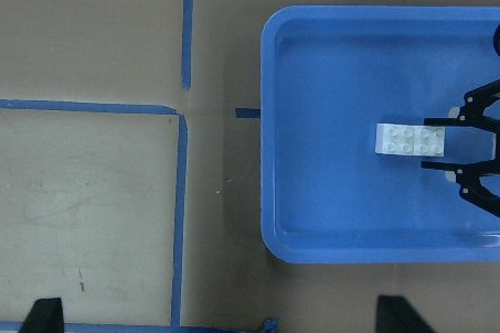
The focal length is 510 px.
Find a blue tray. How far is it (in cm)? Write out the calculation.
Pixel: (346, 70)
Edges: (397, 7), (397, 261)
Span in pixels = 261 − 7 = 254 px
True span ≈ 26.4 cm
Distance = focal length × true span / span in pixels = 510 × 26.4 / 254 = 53.0 cm
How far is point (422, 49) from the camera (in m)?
0.561
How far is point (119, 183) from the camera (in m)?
0.557
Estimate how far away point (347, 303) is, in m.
0.560
